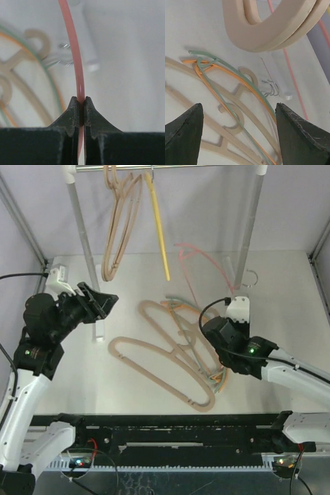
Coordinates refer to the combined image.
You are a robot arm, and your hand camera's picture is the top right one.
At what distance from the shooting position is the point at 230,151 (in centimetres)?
47.4

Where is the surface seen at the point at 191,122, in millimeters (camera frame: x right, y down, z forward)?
(-30, 21, 110)

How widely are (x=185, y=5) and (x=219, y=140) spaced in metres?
0.39

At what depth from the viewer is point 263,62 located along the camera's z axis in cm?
67.7

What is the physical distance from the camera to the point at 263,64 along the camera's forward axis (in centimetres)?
67.2

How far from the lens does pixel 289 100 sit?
2.238ft

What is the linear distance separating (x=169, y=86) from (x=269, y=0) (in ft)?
1.91

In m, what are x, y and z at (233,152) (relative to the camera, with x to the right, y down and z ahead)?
(-0.033, 0.164, 0.479)

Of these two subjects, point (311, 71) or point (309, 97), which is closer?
point (309, 97)

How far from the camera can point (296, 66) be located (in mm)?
780

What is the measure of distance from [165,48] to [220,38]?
17.5 centimetres

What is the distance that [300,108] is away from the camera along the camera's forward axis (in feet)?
2.27

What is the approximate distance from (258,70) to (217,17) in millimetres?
210

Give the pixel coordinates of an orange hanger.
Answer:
(205, 70)

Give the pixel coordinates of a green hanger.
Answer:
(239, 74)

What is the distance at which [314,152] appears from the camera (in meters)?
0.07

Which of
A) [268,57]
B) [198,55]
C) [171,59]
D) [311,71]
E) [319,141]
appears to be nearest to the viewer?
[319,141]

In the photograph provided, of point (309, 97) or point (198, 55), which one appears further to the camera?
point (309, 97)

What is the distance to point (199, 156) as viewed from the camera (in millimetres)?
430
